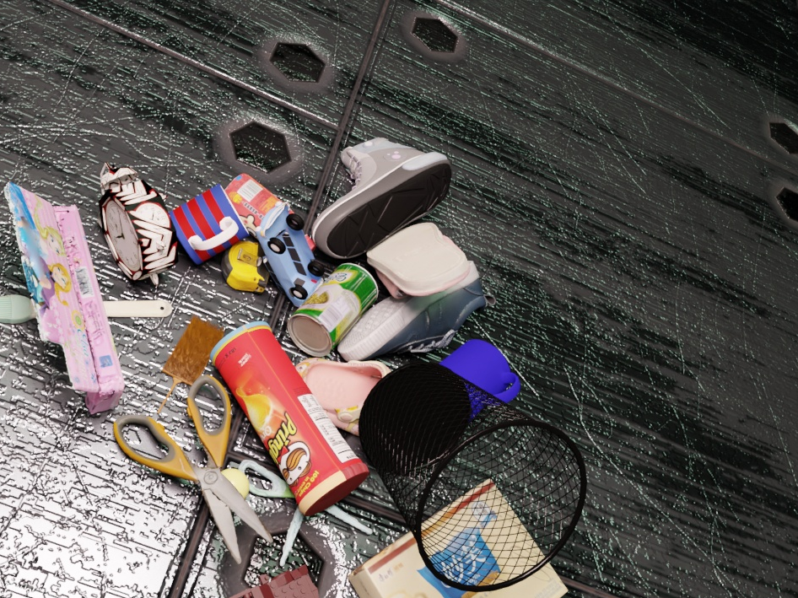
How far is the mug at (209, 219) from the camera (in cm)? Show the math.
Edges: (178, 241), (235, 210)
Real size across the line of sight ≈ 8.0 cm
Apparent size = √((235 - 178)² + (241 - 210)²) = 65 px
Focal length ≈ 770 px
Depth = focal length × real size / apparent size = 770 × 8.0 / 65 = 94.8 cm
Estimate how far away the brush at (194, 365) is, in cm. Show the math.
Edges: (211, 323), (158, 413)
Real size across the line of sight ≈ 12.3 cm
Apparent size = √((211 - 158)² + (413 - 323)²) = 104 px
Depth = focal length × real size / apparent size = 770 × 12.3 / 104 = 91.1 cm
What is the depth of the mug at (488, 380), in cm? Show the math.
Edges: (469, 340), (509, 402)
Real size across the line of sight ≈ 9.5 cm
Apparent size = √((509 - 469)² + (402 - 340)²) = 74 px
Depth = focal length × real size / apparent size = 770 × 9.5 / 74 = 98.9 cm
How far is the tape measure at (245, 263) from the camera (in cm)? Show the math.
Edges: (246, 239), (246, 291)
Real size across the line of sight ≈ 6.8 cm
Apparent size = 291 - 239 = 52 px
Depth = focal length × real size / apparent size = 770 × 6.8 / 52 = 100.7 cm
